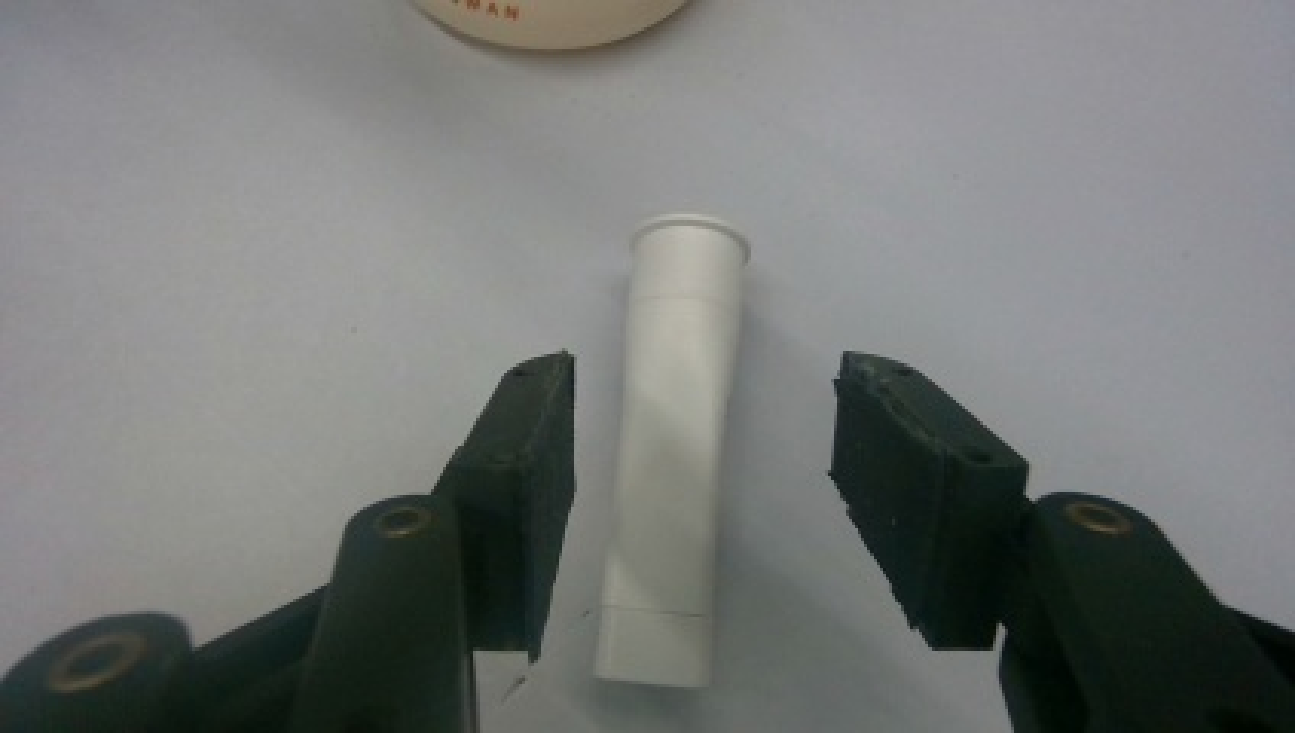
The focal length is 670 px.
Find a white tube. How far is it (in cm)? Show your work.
Position in the image: (688, 251)
Edges: (652, 681), (692, 215)
Size in the image = √((692 − 652)² + (681 − 215)²) = 468 px
Physical size ≈ 8.8 cm
Distance = focal length × physical size ÷ size in the image = 670 × 8.8 ÷ 468 = 12.6 cm
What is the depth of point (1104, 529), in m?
0.066
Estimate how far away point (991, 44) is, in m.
0.192
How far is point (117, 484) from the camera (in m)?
0.136
